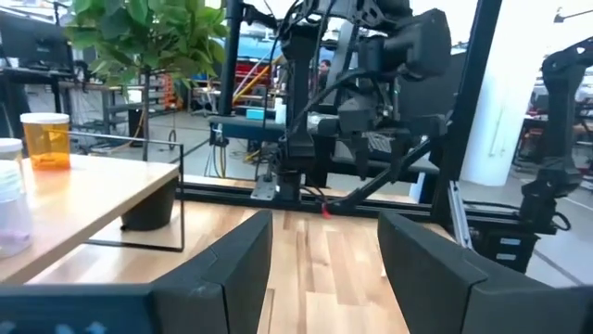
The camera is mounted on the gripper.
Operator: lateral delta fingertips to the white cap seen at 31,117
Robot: Left by 33.2 cm
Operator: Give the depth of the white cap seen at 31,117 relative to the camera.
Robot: 35.6 cm
